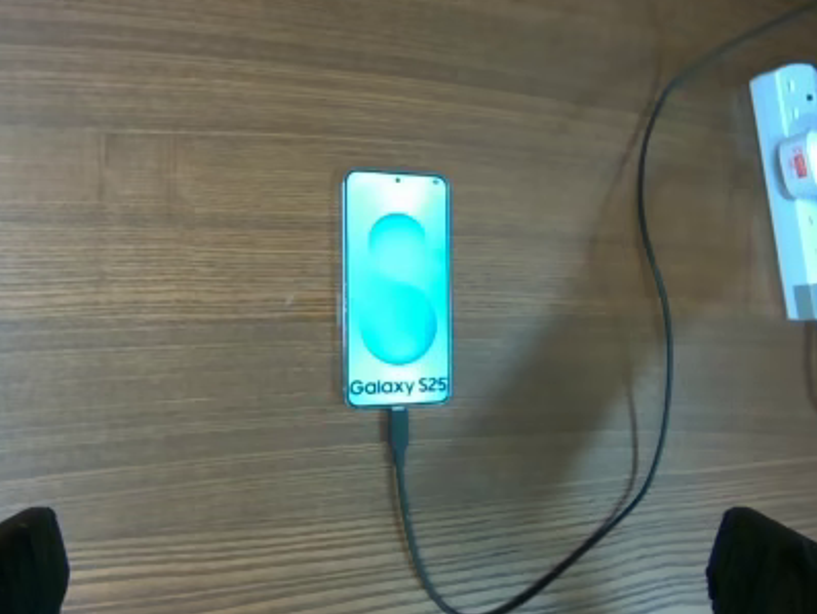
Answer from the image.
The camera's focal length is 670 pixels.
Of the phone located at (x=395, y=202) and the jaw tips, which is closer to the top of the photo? The phone located at (x=395, y=202).
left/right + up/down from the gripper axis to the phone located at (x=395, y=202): 0.1 cm to the right, 5.3 cm down.
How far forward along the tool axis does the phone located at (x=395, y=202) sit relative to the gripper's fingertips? 33.4 cm.
